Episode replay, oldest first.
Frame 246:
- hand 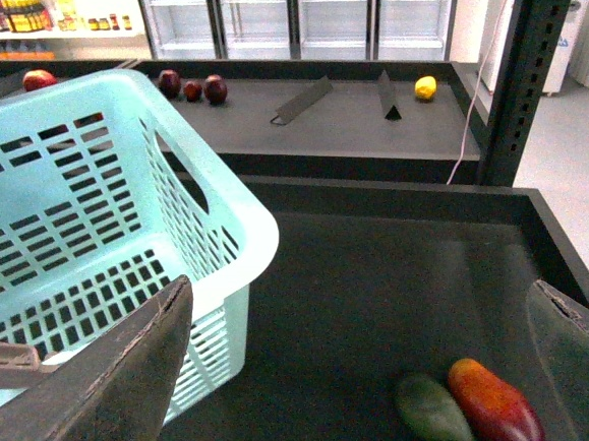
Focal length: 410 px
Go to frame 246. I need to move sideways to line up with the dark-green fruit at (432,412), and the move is 11.0 cm to the right.
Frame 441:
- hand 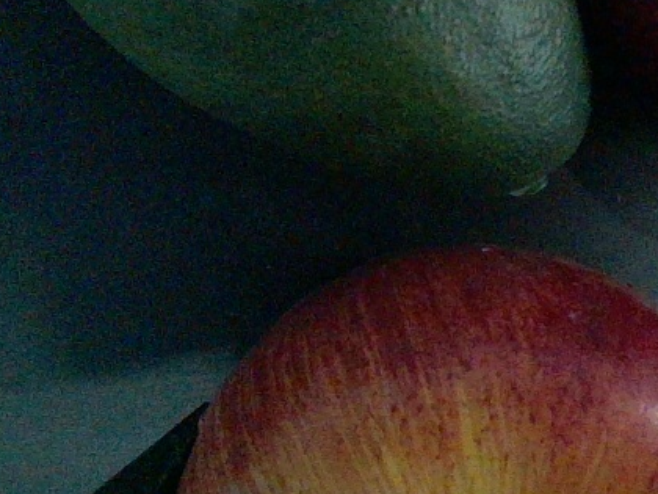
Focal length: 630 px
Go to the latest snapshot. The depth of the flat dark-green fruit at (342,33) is 6.6 cm.
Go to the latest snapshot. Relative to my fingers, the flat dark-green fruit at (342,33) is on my left.
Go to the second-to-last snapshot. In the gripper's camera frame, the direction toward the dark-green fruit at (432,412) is down.
